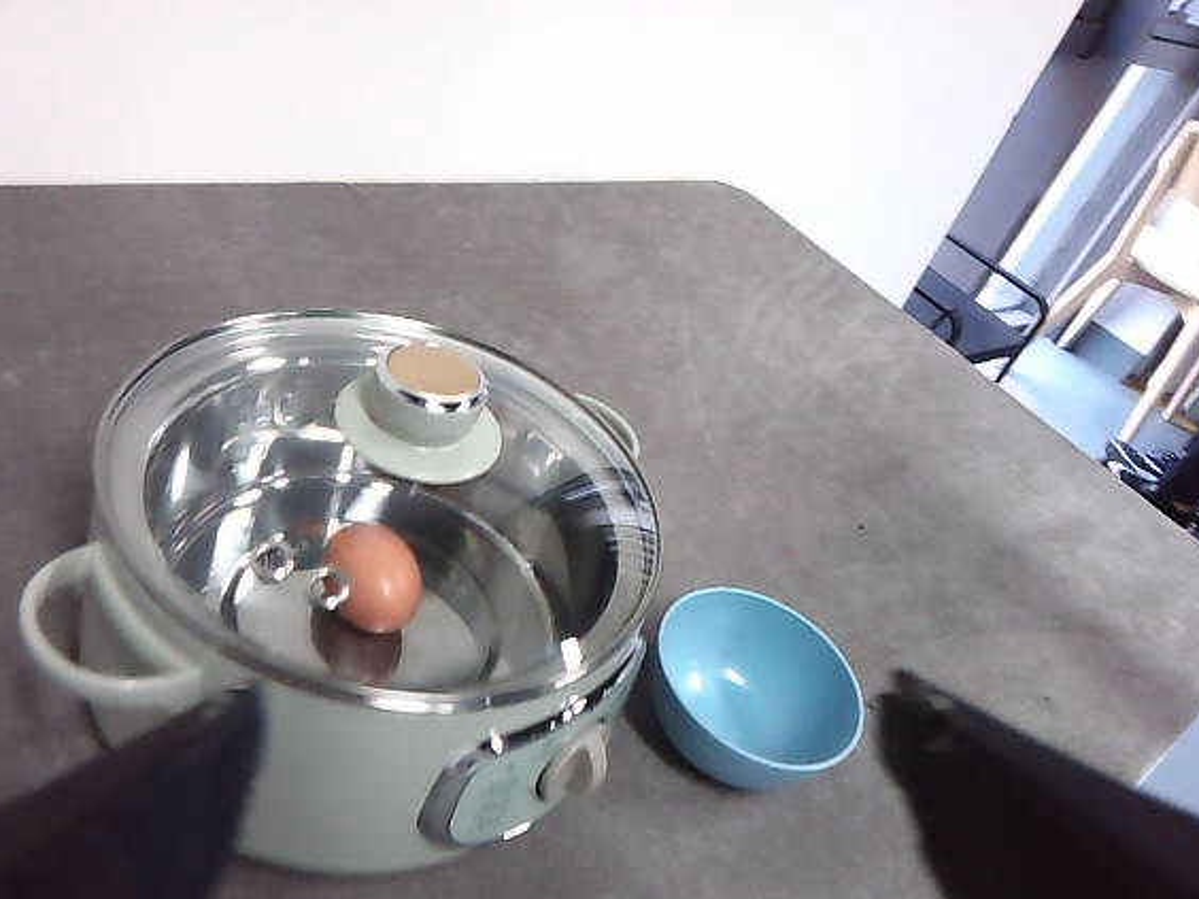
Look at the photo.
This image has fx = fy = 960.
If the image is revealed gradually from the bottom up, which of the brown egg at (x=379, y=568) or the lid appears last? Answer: the lid
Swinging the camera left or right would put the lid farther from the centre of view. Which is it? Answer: right
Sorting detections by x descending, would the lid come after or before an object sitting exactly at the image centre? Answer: after
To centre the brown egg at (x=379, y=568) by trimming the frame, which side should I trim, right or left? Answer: right
